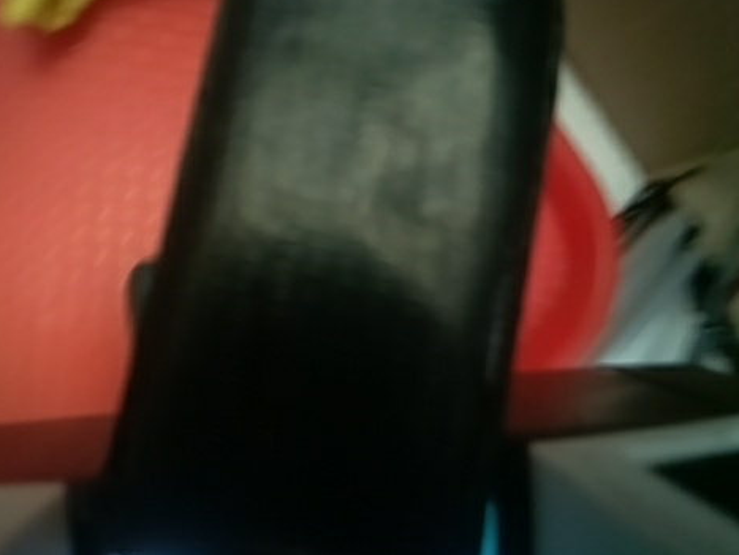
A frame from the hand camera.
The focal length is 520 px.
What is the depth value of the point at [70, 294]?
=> Approximately 168 millimetres
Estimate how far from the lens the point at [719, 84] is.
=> Approximately 217 millimetres
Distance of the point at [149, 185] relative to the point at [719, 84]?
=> Approximately 229 millimetres
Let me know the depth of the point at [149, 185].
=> Approximately 179 millimetres
